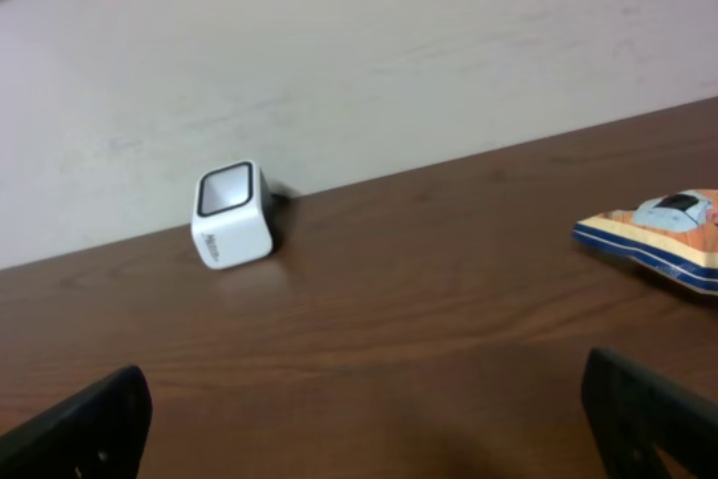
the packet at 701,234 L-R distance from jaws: 8.6 in to the right
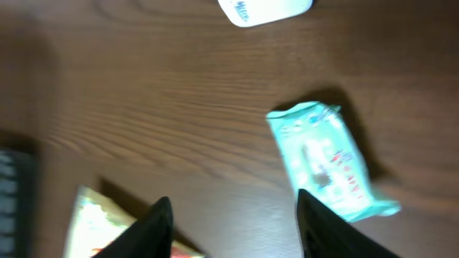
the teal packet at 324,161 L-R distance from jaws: 3.4 in to the right
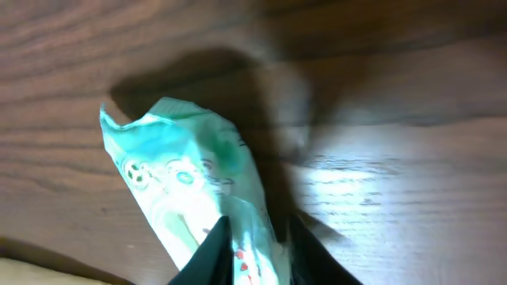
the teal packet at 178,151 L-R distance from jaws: 1.0 in to the left
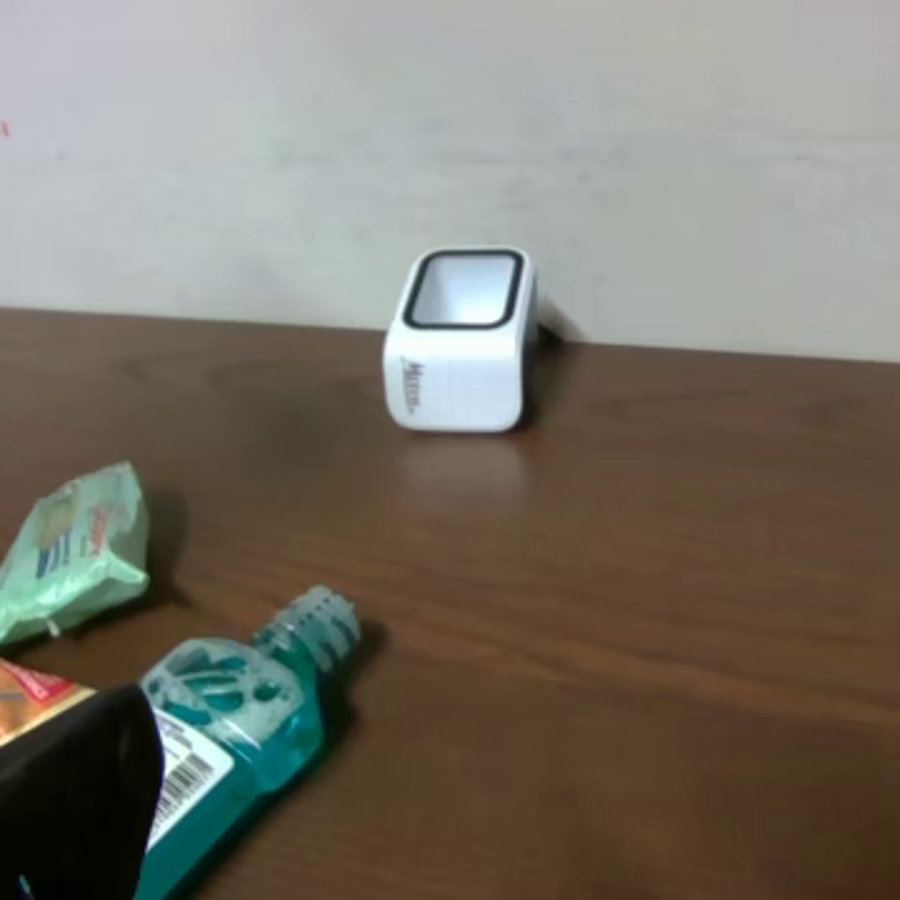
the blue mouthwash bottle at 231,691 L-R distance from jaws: 4.4 in to the left
